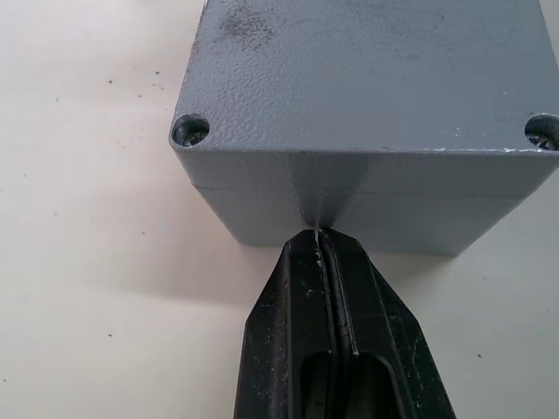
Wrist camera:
camera to the lid @ (374, 67) distance pls
Report lengths in centimeters.
Answer:
7.0
What is the true 3D distance from the spot at (454, 147) to the lid @ (374, 67) in centimeters?
Answer:
2.2
How much distance separates the camera from the spot at (454, 147) in centimeters?
Answer:
6.4
Compare the depth of the spot at (427, 214) and the spot at (108, 320). Which is farther?
Answer:
spot at (108, 320)
How far away does the spot at (494, 133) sit from the point where this was shot in centimeters?
Answer:
6.4
camera to the spot at (375, 286) distance pls
Report lengths in centimeters.
Answer:
7.1
Find the distance between the spot at (258, 203) and the camera. Report lengths in centimeters.
Answer:
8.3
